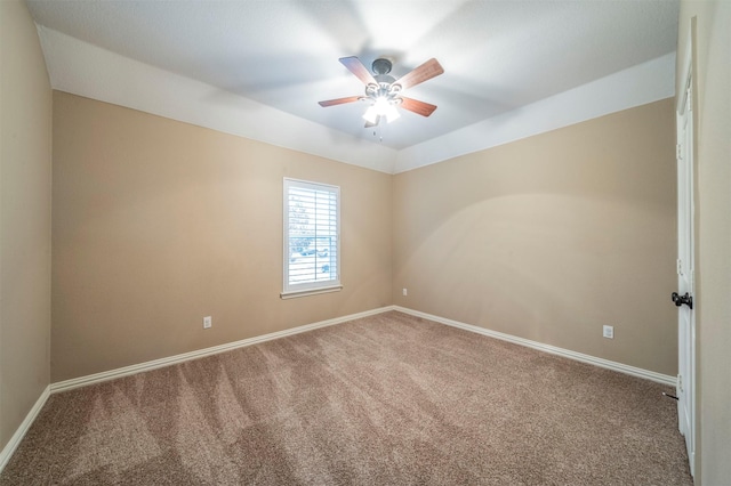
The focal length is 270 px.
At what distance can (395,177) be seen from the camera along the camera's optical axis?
4.86 meters

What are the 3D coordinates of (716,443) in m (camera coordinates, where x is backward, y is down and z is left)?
(-0.93, 0.69, -1.21)

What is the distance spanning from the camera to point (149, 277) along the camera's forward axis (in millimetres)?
2664

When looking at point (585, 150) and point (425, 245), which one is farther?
point (425, 245)

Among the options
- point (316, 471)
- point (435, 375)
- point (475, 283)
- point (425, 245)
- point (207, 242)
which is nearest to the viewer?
point (316, 471)

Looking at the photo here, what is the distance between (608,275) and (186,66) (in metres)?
4.43

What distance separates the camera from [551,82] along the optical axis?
263 cm

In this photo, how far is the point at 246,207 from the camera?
10.7 feet

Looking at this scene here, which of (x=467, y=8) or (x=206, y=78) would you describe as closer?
(x=467, y=8)

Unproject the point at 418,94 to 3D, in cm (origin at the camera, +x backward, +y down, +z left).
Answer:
(-285, -158, -56)

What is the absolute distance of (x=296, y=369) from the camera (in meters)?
2.67

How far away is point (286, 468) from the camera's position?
1.50 metres

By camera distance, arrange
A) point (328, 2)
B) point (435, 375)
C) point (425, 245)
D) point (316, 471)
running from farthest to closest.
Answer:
point (425, 245) > point (435, 375) > point (328, 2) > point (316, 471)

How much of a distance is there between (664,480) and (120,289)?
162 inches

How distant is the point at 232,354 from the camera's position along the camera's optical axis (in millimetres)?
3006

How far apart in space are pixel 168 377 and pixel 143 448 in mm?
974

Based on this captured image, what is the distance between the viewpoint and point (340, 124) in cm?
358

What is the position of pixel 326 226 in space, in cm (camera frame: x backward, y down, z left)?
(-399, -25, 58)

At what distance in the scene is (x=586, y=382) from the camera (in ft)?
7.83

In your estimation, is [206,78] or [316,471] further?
[206,78]

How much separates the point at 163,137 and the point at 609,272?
4653 mm

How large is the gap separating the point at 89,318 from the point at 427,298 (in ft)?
13.0

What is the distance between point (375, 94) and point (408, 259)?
2864 millimetres
